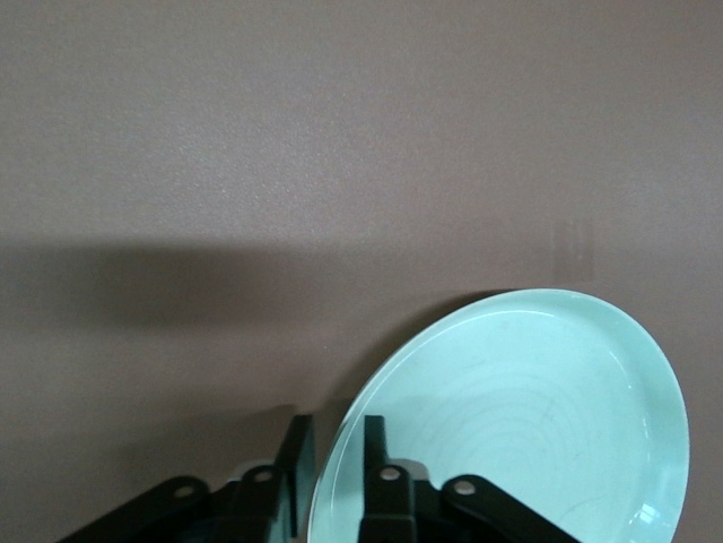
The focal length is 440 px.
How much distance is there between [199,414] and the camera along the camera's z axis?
0.160 m

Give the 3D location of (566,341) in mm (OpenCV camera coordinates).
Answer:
(92, 30, 200)

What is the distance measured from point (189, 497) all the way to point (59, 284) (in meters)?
0.085

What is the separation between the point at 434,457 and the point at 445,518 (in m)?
0.084

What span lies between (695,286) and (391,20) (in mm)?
199

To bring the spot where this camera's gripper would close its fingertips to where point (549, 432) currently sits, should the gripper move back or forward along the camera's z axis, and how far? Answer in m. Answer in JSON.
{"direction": "forward", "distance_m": 0.040}

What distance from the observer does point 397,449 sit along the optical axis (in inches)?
7.10

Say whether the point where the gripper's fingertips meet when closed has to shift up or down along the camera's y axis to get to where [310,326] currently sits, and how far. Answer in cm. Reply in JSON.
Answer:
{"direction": "up", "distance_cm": 4.3}

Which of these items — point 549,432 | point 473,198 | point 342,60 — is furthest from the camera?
point 549,432

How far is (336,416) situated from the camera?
0.175m

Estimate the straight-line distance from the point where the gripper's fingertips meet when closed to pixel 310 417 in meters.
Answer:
0.016

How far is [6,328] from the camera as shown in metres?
0.140

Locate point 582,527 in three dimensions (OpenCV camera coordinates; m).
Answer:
(0.108, 0.125, 0.216)

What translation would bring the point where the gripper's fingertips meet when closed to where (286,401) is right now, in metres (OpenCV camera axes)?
(-0.020, -0.014, 0.004)

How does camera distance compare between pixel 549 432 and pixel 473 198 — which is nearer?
pixel 473 198

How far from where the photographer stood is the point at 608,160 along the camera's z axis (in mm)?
200

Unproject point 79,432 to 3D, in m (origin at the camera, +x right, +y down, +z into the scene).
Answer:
(-0.098, 0.054, 0.149)

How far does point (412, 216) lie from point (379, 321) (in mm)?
44

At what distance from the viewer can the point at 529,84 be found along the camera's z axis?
184 mm

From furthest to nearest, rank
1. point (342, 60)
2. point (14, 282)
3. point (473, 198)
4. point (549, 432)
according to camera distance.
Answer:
point (549, 432)
point (473, 198)
point (342, 60)
point (14, 282)

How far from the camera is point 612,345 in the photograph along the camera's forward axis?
8.01 inches

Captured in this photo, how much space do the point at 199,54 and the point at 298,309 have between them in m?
0.095

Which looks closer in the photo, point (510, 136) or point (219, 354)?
point (219, 354)

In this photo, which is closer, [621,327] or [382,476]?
[382,476]

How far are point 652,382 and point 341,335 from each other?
0.153m

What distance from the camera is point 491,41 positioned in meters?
0.177

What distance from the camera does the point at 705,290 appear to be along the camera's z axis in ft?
0.741
